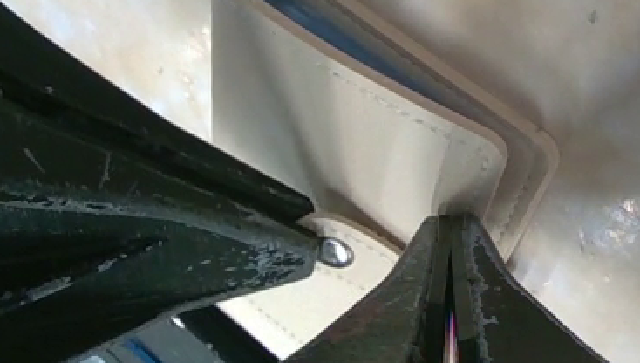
Estimate how far the spot at (443, 103) lies from the small metal snap at (335, 252) in the physical scene. Report lengths in metres. Just the number.

0.048

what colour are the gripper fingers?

Black or very dark green

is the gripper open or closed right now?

Looks partly open

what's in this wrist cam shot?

Two dark, scuffed gripper fingers are over a pale, stitched wallet-like item with a shiny metal snap, lying on a light mottled surface.

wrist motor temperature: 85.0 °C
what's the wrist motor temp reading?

85.0 °C

